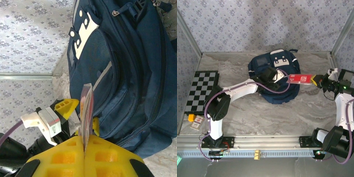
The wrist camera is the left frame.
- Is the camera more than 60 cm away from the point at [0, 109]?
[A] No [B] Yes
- B
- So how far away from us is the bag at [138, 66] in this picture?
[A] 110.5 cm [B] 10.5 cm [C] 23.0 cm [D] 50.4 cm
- C
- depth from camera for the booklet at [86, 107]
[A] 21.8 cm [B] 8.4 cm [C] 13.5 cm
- B
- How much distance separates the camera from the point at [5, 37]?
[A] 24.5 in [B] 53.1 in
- A
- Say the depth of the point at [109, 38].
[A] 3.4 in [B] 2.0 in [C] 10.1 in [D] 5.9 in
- C
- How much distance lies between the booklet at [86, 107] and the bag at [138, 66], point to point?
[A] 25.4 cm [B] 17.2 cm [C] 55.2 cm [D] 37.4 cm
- B
